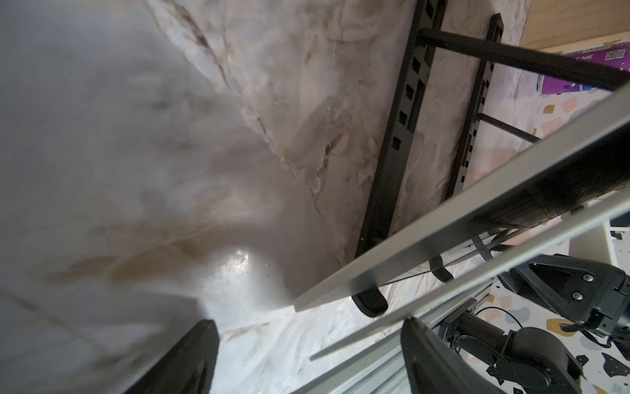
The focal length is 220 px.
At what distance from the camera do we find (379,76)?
14.0cm

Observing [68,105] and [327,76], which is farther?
[327,76]

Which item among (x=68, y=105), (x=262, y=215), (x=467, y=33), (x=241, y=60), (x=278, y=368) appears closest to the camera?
(x=68, y=105)

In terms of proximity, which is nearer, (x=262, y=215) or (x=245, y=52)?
(x=245, y=52)

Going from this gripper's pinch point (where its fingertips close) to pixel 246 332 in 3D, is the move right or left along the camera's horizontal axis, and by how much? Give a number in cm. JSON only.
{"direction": "left", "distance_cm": 3.4}

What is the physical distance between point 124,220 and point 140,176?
15 mm

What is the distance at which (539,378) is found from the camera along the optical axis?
0.335 m

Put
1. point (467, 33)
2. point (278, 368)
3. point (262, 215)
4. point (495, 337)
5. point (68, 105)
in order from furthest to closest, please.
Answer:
point (495, 337), point (467, 33), point (278, 368), point (262, 215), point (68, 105)

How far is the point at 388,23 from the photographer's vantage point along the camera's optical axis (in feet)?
0.443

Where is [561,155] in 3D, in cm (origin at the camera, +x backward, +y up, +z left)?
(-5.4, 1.1, -6.2)

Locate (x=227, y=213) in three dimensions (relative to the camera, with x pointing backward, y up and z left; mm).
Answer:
(-97, -4, 37)

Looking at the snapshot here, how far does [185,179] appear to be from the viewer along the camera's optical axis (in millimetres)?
83

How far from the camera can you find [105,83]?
2.56 inches

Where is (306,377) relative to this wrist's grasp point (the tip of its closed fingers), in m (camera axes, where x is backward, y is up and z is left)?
(-0.065, -0.067, 0.004)

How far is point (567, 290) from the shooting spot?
25.6 centimetres

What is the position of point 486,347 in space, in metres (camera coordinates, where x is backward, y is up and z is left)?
(-0.387, -0.236, -0.308)

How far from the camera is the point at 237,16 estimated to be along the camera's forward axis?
8.3cm

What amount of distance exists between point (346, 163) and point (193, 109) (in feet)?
0.287

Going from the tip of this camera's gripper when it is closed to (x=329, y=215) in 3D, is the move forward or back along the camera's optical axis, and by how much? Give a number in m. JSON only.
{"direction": "forward", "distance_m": 0.043}

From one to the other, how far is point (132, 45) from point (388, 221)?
166 millimetres

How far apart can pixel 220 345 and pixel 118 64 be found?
0.371ft

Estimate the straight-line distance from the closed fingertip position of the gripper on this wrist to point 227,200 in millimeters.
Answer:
63

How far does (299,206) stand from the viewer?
121 mm

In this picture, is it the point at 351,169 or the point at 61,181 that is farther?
the point at 351,169

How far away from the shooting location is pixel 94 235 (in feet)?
0.231

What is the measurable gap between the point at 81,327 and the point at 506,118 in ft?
1.669
